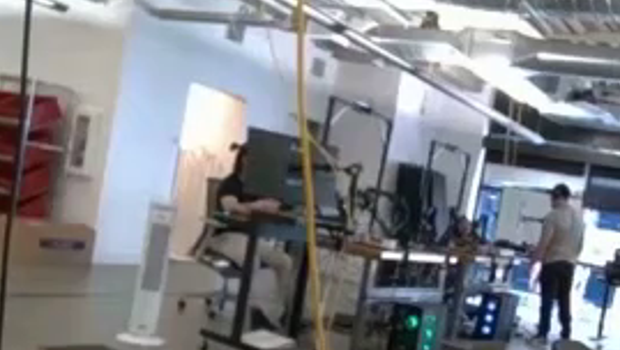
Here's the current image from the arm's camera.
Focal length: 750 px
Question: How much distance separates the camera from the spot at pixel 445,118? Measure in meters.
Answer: 5.68 metres

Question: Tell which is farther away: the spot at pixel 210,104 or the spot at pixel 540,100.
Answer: The spot at pixel 210,104

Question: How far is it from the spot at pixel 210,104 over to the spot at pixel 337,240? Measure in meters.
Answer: 1.74 metres

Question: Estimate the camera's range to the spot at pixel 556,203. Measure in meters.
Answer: 5.31 metres

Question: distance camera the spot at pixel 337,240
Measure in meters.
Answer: 5.25 metres

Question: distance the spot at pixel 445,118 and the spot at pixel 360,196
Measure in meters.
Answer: 0.93 metres

